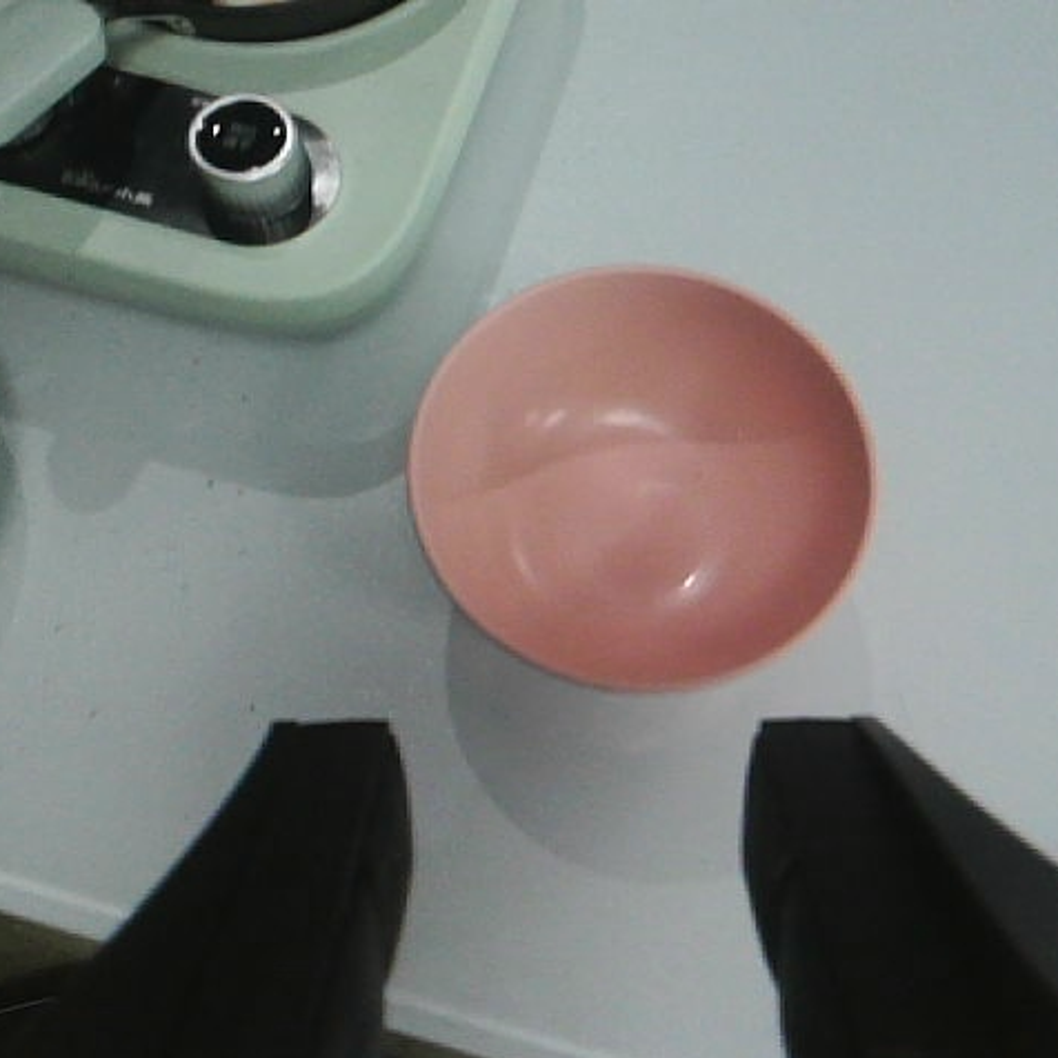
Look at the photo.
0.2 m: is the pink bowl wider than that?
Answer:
no
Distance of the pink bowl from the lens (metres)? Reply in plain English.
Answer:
Seen from the camera, the pink bowl lies at a depth of 0.363 m.
